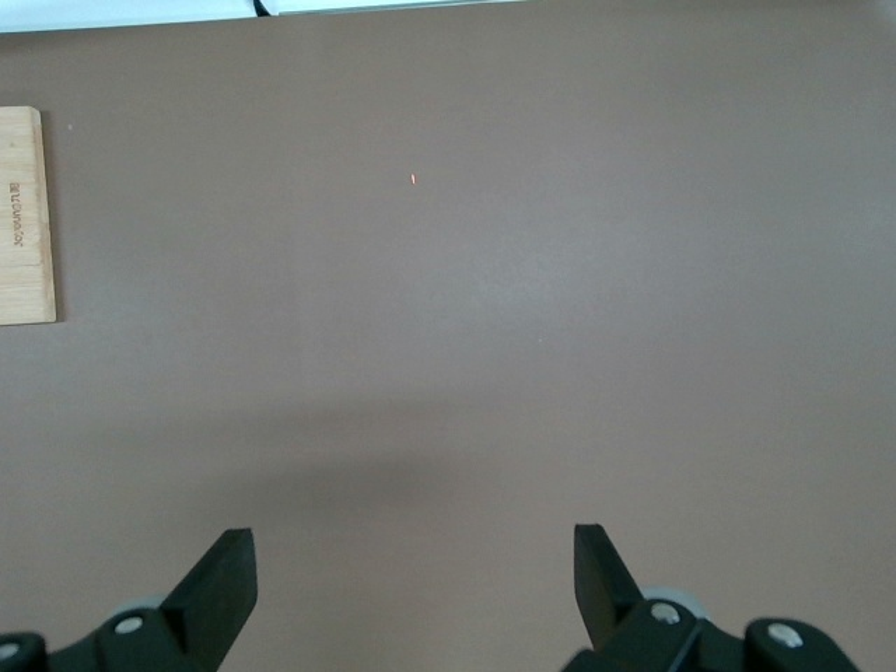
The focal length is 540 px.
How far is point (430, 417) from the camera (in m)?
0.61
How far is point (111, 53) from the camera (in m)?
0.61
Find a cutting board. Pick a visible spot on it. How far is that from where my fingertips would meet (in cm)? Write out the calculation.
Where the fingertips would meet: pixel (415, 535), depth ≈ 16.4 cm
Cutting board: pixel (27, 219), depth ≈ 59.5 cm
Forward = object depth - fingertip depth = 59.5 - 16.4 = 43.1 cm
Right of the fingertips ≈ -46.0 cm
Down from the fingertips ≈ -19.2 cm
Straight-line distance = √(forward² + right² + down²) = √(43.1² + (-46.0)² + (-19.2)²) = 65.9 cm
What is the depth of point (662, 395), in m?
0.61
